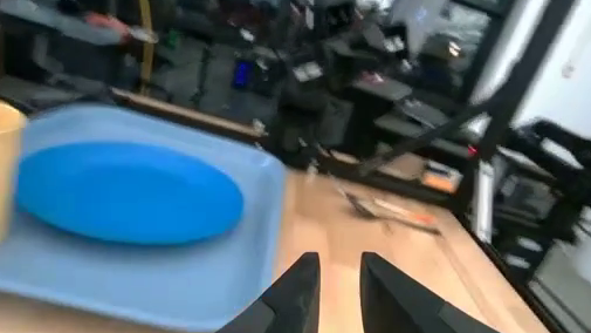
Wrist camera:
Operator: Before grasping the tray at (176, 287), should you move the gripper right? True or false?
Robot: false
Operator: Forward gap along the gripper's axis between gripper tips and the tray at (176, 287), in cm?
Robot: 20.1 cm
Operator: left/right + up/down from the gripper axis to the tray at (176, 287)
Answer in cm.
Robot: 12.7 cm to the left, then 13.5 cm down
